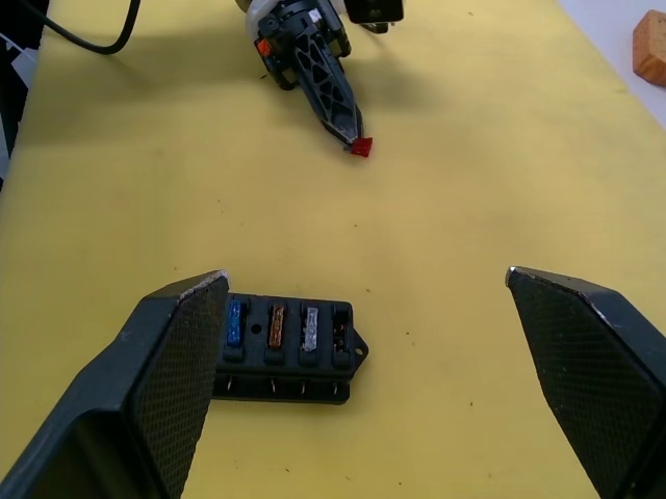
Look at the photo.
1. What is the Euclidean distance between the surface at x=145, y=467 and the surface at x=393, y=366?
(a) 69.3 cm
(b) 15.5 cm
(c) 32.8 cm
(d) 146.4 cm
(b) 15.5 cm
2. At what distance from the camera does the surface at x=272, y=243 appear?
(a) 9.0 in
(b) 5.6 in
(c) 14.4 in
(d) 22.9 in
(a) 9.0 in
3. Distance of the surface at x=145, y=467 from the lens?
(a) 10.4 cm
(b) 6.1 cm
(b) 6.1 cm
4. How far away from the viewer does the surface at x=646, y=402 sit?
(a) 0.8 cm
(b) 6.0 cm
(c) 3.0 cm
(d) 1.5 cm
(b) 6.0 cm
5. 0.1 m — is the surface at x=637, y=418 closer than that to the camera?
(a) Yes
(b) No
(a) Yes
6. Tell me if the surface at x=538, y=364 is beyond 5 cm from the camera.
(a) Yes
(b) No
(a) Yes
